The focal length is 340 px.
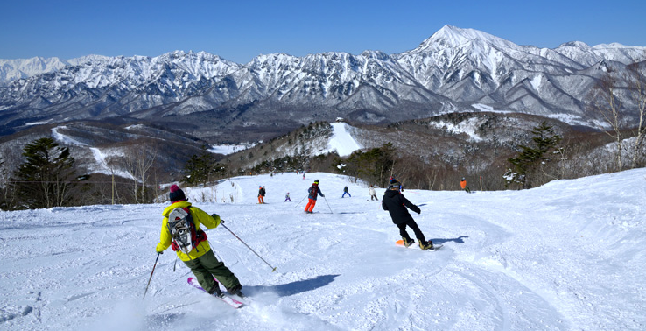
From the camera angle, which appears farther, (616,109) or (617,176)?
(616,109)

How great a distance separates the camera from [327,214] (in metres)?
13.3

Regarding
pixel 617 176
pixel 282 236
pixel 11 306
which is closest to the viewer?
pixel 11 306

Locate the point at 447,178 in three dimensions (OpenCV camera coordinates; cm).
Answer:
(1813, 186, 4893)

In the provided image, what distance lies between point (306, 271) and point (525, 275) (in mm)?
3748

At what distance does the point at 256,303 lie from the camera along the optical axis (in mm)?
4627

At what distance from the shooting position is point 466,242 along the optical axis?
25.8ft

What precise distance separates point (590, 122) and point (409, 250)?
73.6 ft

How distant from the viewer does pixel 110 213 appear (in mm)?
11514

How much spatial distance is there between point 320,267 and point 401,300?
194cm

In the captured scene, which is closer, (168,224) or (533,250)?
(168,224)

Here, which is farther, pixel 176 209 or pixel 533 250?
pixel 533 250

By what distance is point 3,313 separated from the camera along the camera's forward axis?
13.7ft

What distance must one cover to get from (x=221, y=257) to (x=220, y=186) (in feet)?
120

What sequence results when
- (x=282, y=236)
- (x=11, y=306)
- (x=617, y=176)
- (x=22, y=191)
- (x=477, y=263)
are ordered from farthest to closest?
(x=22, y=191) → (x=617, y=176) → (x=282, y=236) → (x=477, y=263) → (x=11, y=306)

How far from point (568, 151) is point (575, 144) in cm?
517

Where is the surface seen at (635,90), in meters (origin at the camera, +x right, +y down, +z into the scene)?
(16.90, -4.05, 18.20)

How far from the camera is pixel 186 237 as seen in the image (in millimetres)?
4567

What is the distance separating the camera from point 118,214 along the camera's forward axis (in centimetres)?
1132

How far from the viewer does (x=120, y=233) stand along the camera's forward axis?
8.78m

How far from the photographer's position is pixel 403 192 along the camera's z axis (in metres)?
22.7

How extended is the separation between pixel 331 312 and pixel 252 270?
2273 mm

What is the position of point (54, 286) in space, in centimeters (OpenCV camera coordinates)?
(-409, 185, 515)
